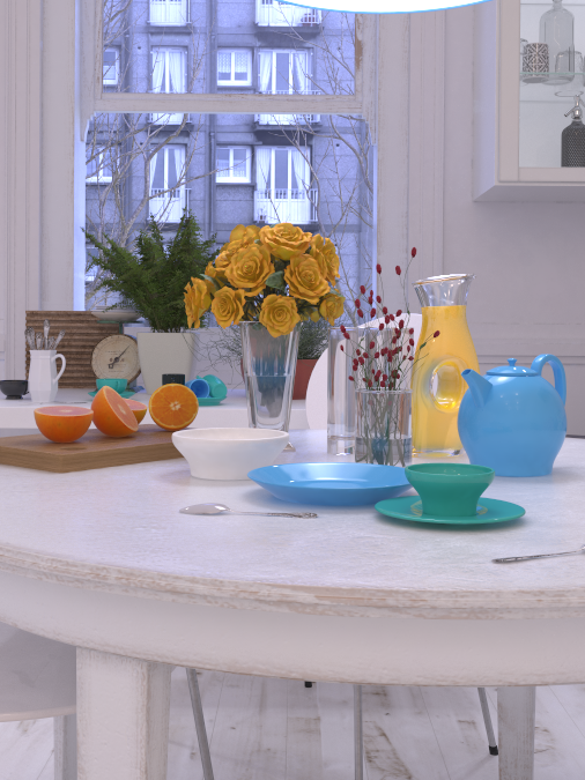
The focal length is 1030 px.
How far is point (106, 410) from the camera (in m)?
1.472
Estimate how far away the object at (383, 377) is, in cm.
130.8
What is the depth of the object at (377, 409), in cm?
152.8
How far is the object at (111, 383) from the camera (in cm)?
263.1
